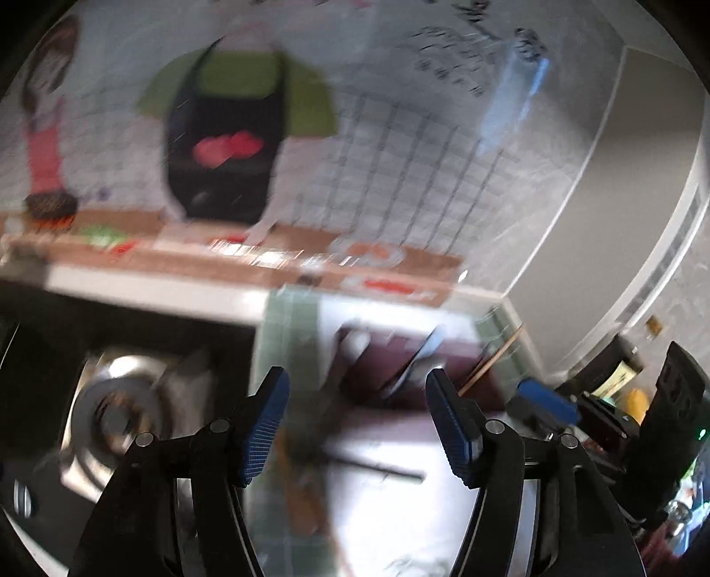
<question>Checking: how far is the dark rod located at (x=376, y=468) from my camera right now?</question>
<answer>I'd estimate 27.1 centimetres.</answer>
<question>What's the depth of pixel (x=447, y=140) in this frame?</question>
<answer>Somewhere near 29.4 centimetres.</answer>
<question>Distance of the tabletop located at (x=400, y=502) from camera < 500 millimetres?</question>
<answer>yes</answer>
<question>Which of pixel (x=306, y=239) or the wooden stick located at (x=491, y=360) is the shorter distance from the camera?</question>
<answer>The wooden stick located at (x=491, y=360) sits closer.</answer>
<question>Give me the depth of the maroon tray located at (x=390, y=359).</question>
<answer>It's 28.6 centimetres away.</answer>
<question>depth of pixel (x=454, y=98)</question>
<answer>The depth is 25.2 centimetres.</answer>
